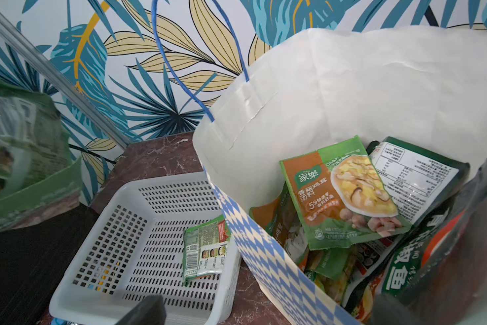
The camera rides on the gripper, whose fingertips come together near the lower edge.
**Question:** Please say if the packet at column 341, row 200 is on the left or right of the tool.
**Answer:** right

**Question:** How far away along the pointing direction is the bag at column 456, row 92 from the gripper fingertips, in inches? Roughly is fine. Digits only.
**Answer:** 7

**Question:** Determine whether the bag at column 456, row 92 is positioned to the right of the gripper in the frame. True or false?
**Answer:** true

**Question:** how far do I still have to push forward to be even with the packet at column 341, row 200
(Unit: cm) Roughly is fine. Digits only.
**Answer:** 19

